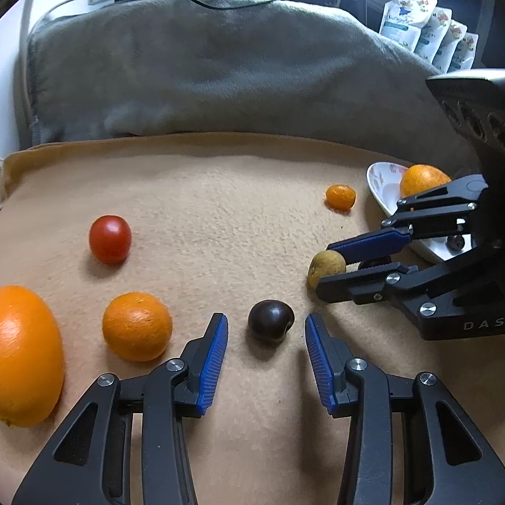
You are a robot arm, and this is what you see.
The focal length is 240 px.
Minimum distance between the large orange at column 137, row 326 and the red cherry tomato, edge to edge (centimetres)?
About 3.9 cm.
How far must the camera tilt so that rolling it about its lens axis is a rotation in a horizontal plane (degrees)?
About 40 deg.
